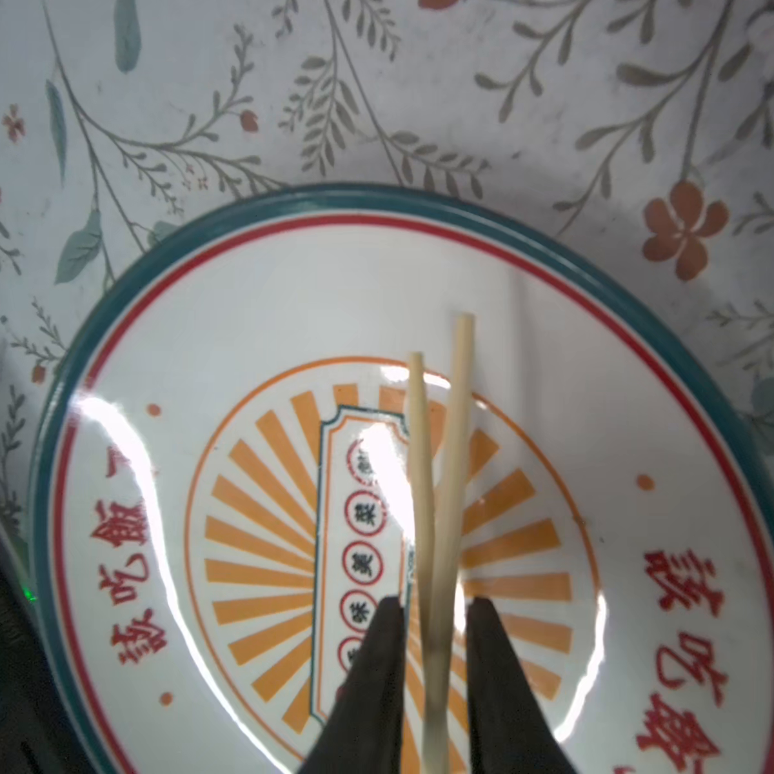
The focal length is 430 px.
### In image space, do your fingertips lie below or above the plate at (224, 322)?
below

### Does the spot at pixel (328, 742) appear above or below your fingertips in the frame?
below

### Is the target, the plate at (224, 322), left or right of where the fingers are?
left

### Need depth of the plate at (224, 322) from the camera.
114 mm

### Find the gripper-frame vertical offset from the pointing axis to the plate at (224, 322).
up 50 mm

